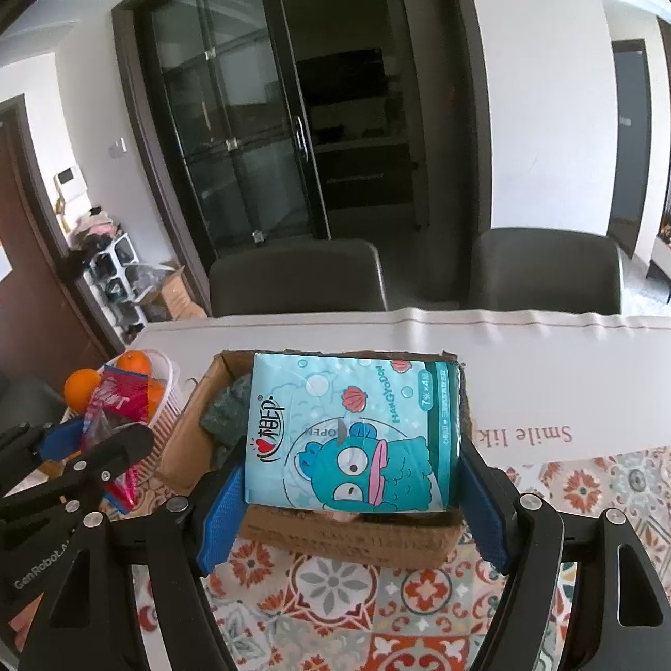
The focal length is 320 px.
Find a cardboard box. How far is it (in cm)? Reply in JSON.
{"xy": [412, 539], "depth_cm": 16.4}
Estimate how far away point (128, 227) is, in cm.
138.7
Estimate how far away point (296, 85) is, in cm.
94.0
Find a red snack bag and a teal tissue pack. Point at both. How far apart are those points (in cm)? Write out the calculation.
Red snack bag: at (119, 401), depth ≈ 13.1 cm
Teal tissue pack: at (346, 434), depth ≈ 9.8 cm
Difference across the image ≈ 11.8 cm
Depth difference = 13.1 − 9.8 = 3.3 cm
Total distance = √(difference across the image² + depth difference²) = √(11.8² + 3.3²) = 12.3 cm
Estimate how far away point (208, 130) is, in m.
1.11
